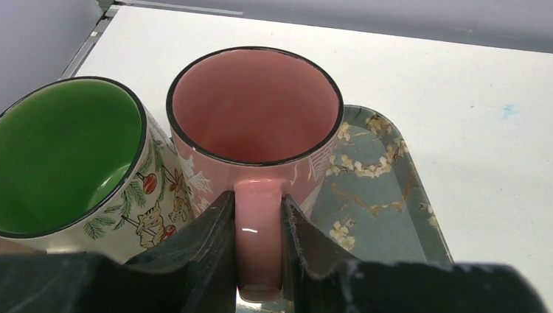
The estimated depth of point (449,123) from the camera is 0.286 meters.
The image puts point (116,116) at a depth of 0.210 meters.
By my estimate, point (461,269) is 0.033 meters from the camera.
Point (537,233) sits 0.237 meters from the camera.
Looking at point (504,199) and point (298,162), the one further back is point (504,199).
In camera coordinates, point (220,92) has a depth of 0.172 meters.
